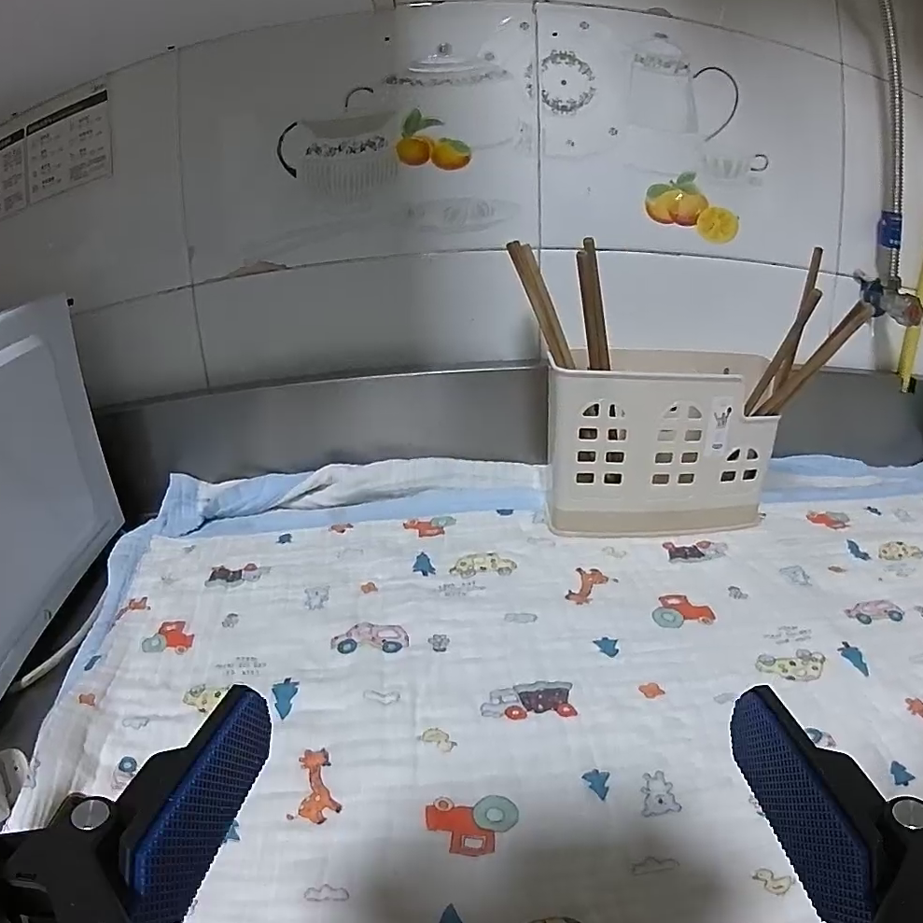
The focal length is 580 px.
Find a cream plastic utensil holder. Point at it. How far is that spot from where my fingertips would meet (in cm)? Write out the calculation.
Where the fingertips would meet: pixel (499, 678), depth ≈ 13.1 cm
Cream plastic utensil holder: pixel (657, 448), depth ≈ 43.5 cm
Ahead = object depth - fingertip depth = 43.5 - 13.1 = 30.4 cm
Right of the fingertips ≈ 12.2 cm
Down from the fingertips ≈ -9.7 cm
Distance = sqrt(ahead^2 + right^2 + down^2) = sqrt(30.4^2 + 12.2^2 + (-9.7)^2) = 34.2 cm
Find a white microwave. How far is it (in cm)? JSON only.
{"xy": [29, 478], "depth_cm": 33.6}
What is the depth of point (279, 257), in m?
0.457
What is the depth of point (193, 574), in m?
0.432
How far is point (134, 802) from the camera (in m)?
0.067
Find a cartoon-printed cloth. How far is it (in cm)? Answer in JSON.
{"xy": [506, 857], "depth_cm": 24.1}
